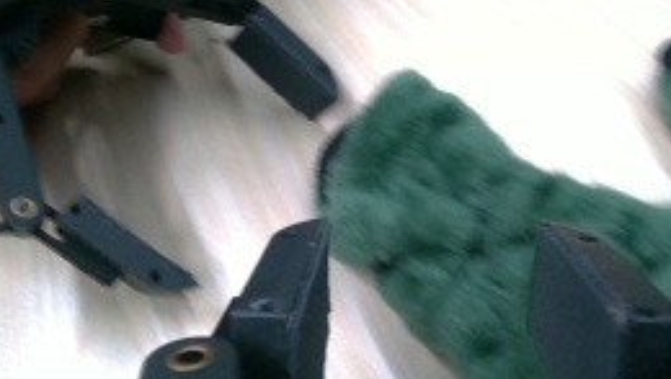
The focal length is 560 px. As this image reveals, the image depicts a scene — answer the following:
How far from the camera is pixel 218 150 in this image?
215mm

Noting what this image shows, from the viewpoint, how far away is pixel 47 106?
0.801 feet

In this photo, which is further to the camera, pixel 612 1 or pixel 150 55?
pixel 150 55

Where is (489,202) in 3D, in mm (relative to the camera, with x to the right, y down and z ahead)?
(41, 4, 149)

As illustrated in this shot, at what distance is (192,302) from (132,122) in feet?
0.294

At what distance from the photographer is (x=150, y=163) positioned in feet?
0.708

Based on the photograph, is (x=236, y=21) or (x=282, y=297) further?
(x=236, y=21)

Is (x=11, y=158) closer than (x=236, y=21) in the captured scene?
Yes

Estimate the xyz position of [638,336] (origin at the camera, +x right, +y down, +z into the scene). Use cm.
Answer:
(3.7, 1.8, 6.5)

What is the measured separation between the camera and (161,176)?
0.692 ft

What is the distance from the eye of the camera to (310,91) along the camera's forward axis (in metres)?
0.202

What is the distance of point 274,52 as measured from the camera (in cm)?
19.7

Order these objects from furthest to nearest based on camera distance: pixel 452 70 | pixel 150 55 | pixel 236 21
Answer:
pixel 150 55, pixel 452 70, pixel 236 21

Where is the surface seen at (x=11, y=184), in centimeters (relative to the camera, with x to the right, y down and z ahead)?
(-8.2, -0.1, 14.8)

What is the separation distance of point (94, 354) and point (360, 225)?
0.294ft

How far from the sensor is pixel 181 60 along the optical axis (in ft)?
0.819

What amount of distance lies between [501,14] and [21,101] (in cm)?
19.3

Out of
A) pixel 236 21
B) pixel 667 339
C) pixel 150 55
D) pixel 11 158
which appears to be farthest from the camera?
pixel 150 55

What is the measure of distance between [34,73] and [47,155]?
0.032 metres

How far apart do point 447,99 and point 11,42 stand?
12.2 cm

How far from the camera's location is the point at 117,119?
233 millimetres

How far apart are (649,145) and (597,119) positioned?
0.020 meters

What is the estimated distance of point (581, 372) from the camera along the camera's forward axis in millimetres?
75
